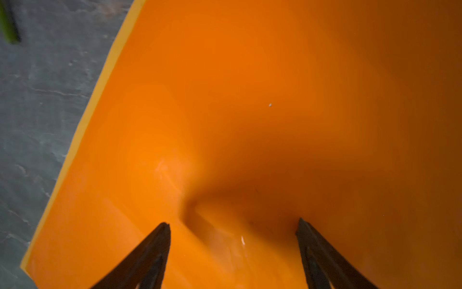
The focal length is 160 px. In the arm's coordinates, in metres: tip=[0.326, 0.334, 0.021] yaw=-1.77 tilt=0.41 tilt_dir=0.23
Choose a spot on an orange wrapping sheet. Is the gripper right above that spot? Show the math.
Orange wrapping sheet: at (265, 113)
Spot straight below the gripper: (233, 224)
Offset right in the picture ≈ 0.019 m
Offset up in the picture ≈ 0.064 m
Picture right, in the arm's axes = (cos(yaw), sin(yaw)) = (cos(-1.77), sin(-1.77)) = (-0.198, -0.980)
Picture up, in the arm's axes = (-sin(yaw), cos(yaw)) = (0.980, -0.198)
Move = offset right · picture right + offset up · picture up = 0.019 · (-0.198, -0.980) + 0.064 · (0.980, -0.198) = (0.059, -0.031) m
Goal = tip + move = (0.326, 0.334) + (0.059, -0.031) = (0.385, 0.303) m
Distance to move = √(0.059² + (-0.031)²) = 0.067 m
Lined up (within 0.02 m)? 0.067 ≥ 0.02, so no
